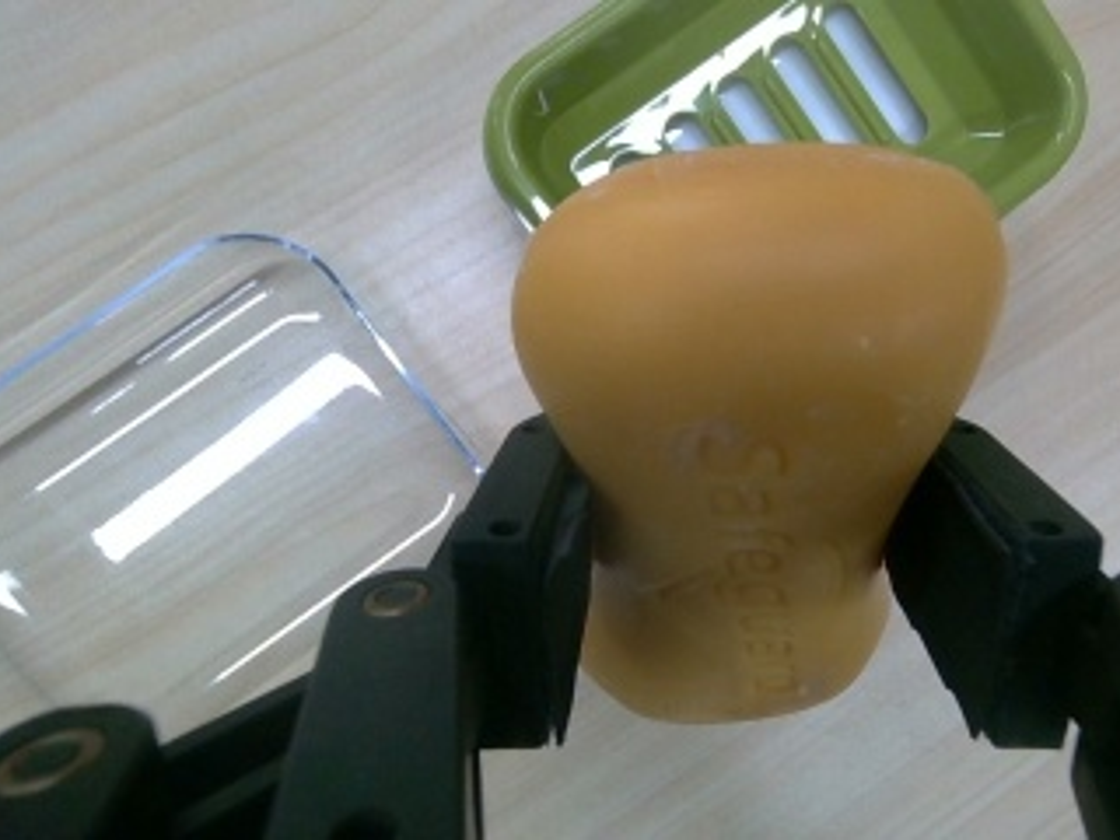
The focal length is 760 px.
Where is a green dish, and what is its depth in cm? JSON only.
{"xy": [943, 78], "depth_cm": 20.4}
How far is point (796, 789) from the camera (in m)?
0.222
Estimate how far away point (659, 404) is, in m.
0.074
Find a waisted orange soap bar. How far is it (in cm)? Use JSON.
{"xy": [757, 292], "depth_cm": 6.9}
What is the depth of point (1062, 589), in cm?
7.2
